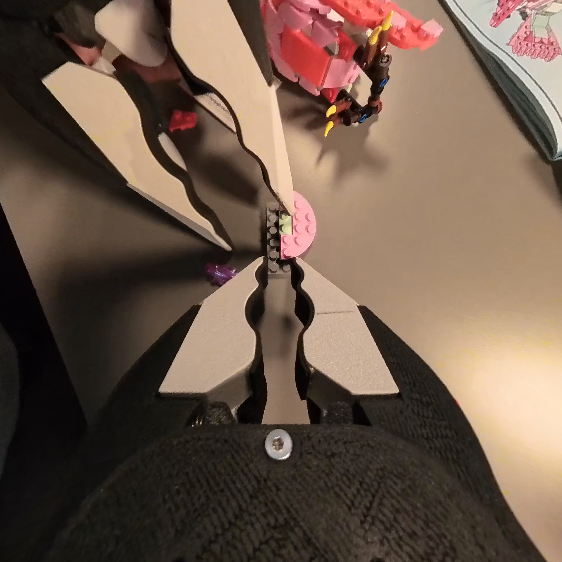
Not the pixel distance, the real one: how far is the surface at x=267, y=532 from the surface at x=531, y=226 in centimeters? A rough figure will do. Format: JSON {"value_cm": 22}
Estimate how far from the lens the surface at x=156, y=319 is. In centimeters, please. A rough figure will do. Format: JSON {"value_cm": 15}
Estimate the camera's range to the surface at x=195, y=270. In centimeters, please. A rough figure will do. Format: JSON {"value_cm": 16}
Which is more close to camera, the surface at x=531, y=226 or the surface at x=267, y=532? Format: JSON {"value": "surface at x=267, y=532"}
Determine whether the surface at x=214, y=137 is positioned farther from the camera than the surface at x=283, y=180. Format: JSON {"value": true}
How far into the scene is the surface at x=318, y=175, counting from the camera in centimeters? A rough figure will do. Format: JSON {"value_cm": 16}
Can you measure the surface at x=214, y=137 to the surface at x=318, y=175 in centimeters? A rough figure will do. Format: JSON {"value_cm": 8}
